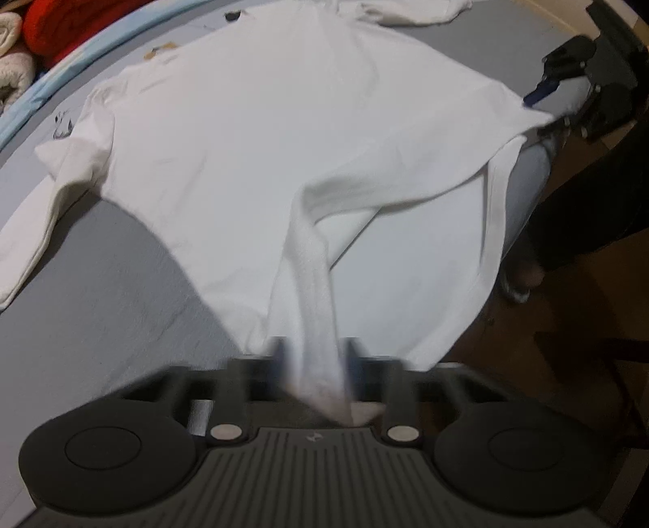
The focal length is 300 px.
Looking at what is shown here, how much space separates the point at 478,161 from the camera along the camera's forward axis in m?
0.227

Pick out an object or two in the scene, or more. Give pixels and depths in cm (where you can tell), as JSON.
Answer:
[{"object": "bed", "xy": [123, 37]}, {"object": "brown floor", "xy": [568, 325]}, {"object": "white long-sleeved shirt", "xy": [264, 134], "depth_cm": 24.5}]

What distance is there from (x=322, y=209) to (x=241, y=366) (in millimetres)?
127

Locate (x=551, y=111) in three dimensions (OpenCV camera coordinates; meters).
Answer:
(0.328, -0.222, 0.279)

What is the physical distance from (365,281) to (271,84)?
23.4cm

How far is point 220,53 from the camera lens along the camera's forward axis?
0.321 meters

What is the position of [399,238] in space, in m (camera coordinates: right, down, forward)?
(0.057, -0.023, 0.204)

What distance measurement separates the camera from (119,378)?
17.6 centimetres

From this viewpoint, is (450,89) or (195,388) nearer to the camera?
(195,388)

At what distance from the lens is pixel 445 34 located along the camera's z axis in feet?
1.129

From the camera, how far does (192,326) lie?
19.0cm

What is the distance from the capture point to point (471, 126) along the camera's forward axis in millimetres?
244

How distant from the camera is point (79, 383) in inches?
6.79

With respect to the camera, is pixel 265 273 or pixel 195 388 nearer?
pixel 195 388

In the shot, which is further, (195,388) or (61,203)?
(61,203)

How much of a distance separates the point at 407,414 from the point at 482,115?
1.021ft

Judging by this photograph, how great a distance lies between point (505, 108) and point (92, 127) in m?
0.515

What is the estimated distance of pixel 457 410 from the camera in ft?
0.217
